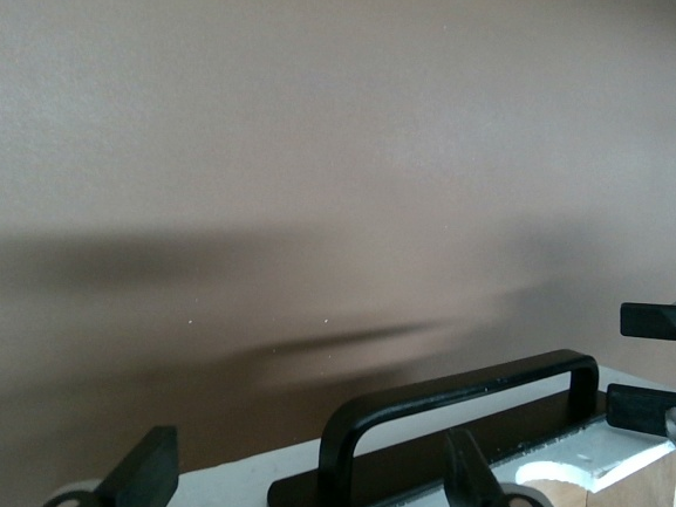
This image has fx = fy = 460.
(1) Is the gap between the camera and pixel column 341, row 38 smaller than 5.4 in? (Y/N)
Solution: N
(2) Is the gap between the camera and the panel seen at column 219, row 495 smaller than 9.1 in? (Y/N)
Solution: Y
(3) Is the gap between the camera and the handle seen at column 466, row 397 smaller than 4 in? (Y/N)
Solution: N
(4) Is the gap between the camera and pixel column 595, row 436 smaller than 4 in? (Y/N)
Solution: N
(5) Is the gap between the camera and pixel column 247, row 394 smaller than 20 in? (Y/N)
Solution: Y
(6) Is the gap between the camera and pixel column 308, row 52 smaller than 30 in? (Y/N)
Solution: Y
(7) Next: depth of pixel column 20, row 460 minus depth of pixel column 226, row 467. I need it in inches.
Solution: about 2.1 in
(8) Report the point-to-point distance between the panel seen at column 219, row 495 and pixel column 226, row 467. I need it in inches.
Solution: about 0.6 in
